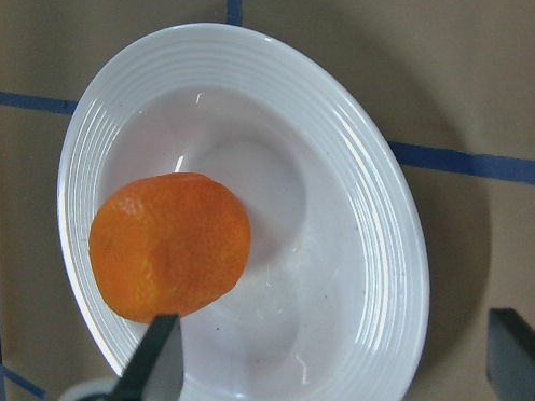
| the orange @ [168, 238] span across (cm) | 8 |
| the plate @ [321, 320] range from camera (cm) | 25 |
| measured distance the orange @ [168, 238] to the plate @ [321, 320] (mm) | 87 |
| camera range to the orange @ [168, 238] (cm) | 22 |
